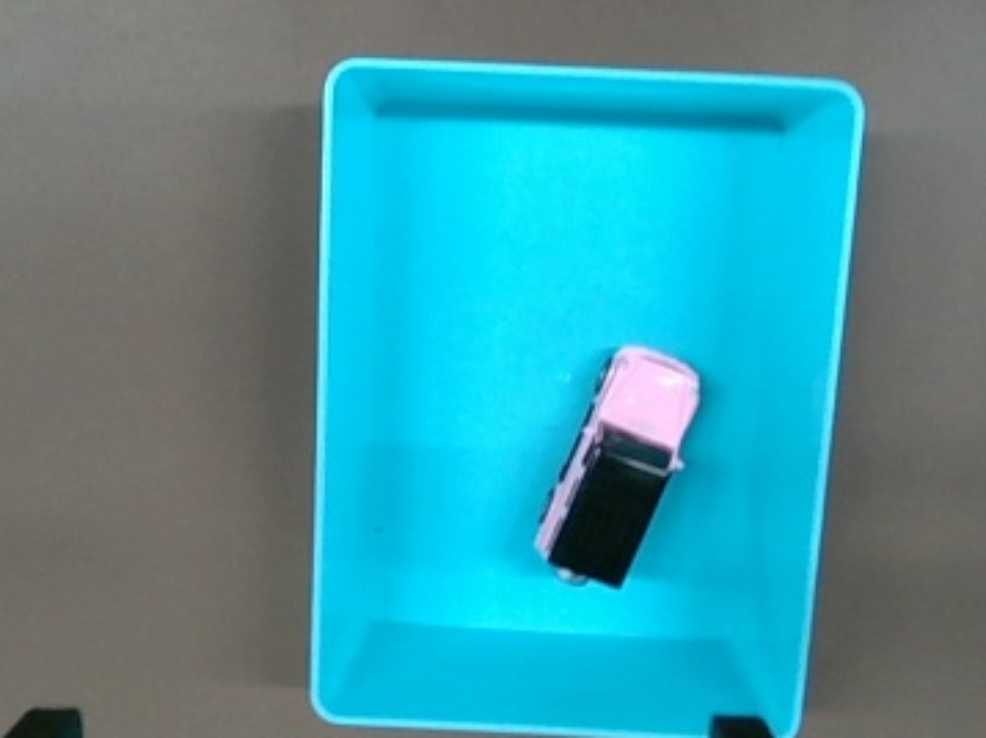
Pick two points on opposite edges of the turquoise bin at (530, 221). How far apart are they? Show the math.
Real size ~ 24.4 cm
Edge pixels: (319, 391), (834, 413)
Apparent size = sqrt((834 - 319)**2 + (413 - 391)**2) = 515 px
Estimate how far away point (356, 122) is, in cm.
53.3
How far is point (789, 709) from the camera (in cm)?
52.5
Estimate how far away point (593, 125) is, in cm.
57.3
